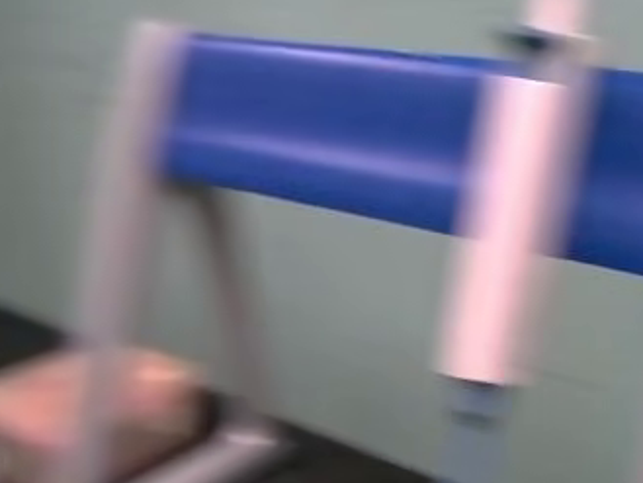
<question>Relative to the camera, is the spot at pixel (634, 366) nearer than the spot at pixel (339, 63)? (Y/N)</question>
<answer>N</answer>
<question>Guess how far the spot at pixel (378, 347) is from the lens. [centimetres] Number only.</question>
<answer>84.1</answer>
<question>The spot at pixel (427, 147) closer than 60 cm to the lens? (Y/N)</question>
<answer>Y</answer>
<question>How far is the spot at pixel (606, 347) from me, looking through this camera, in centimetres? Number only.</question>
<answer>67.2</answer>
